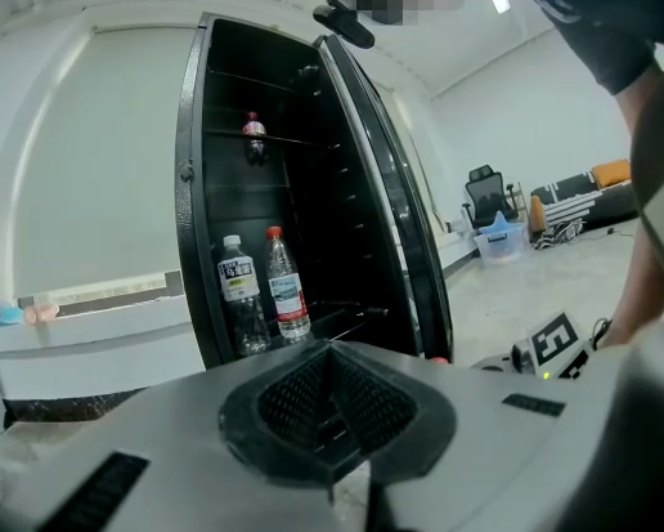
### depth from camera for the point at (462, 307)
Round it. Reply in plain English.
Roughly 89 cm from the viewpoint.

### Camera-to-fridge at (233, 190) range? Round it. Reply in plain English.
About 46 cm.

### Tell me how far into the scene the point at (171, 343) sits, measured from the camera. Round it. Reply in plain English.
Approximately 59 cm.

